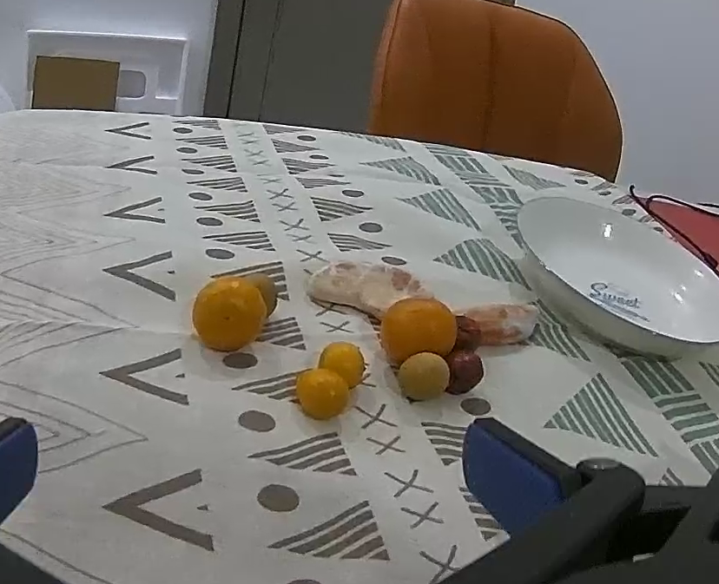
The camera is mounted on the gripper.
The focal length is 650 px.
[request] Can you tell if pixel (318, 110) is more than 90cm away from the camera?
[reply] yes
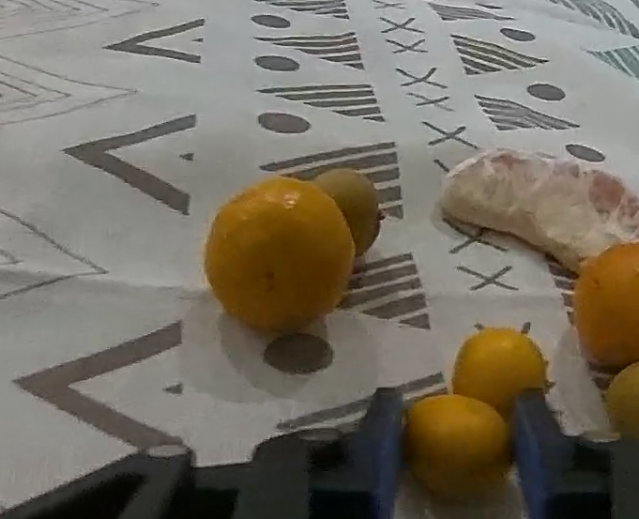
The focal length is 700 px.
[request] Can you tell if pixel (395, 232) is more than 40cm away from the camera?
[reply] no
